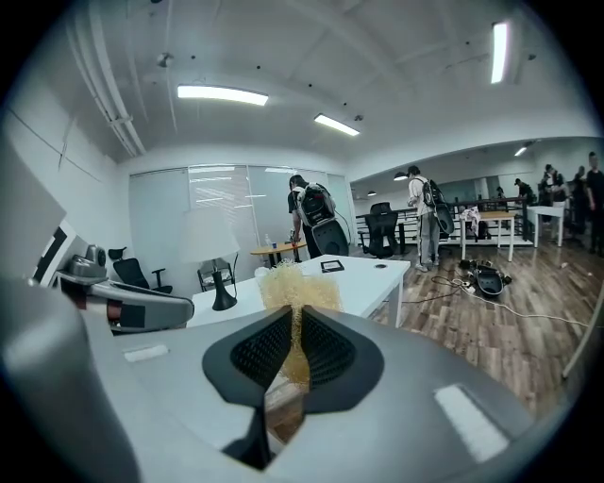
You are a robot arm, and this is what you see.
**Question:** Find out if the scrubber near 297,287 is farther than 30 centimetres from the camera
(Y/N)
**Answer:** N

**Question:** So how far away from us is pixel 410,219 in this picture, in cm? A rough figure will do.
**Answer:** 295 centimetres

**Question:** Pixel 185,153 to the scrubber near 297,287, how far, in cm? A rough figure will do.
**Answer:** 301 centimetres

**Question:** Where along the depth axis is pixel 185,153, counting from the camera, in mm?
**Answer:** 1843 millimetres

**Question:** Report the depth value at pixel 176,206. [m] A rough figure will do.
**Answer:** 1.84 metres

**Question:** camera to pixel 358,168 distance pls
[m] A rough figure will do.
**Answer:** 3.62 metres

